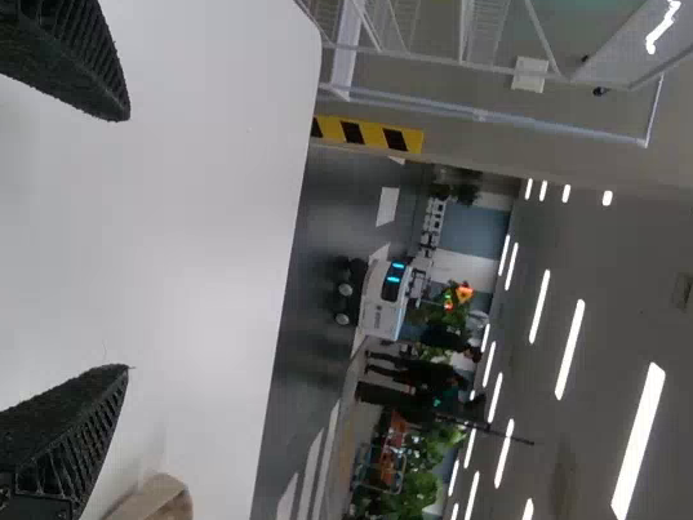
Q: Say whether the point at column 652, row 297 is located less than 9 feet from the camera that shot this. (yes/no)
A: no
Q: Determine whether the point at column 300, row 76 is positioned farther from the camera than the point at column 400, row 92. (yes/no)
A: no
Q: Camera-to-point at column 573, row 431 range?
A: ~17.9 feet
Q: What is the distance between the camera and the point at column 563, row 150?
A: ~6.5 feet
